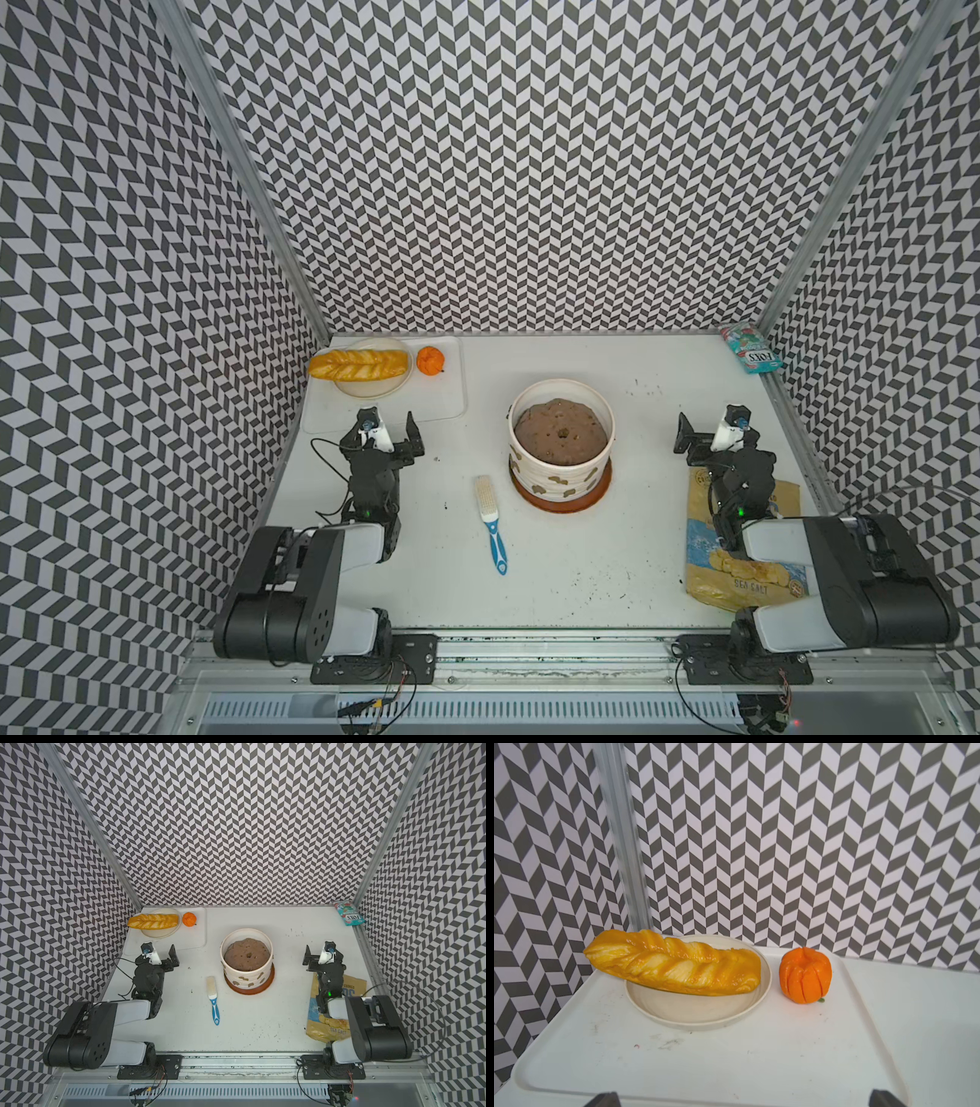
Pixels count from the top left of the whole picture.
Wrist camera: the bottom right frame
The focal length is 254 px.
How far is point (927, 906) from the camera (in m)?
0.414
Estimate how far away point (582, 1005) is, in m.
0.326
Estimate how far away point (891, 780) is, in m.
0.348
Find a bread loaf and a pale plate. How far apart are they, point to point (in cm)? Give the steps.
Bread loaf: pixel (674, 966), depth ≈ 32.2 cm
Pale plate: pixel (695, 1014), depth ≈ 32.0 cm
Offset in the image plane ≈ 6.1 cm
Depth offset = 32.2 − 32.0 = 0.2 cm
Total distance = √(offset in the image plane² + depth offset²) = √(6.1² + 0.2²) = 6.1 cm
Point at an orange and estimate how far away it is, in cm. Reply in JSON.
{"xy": [805, 975], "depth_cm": 32.4}
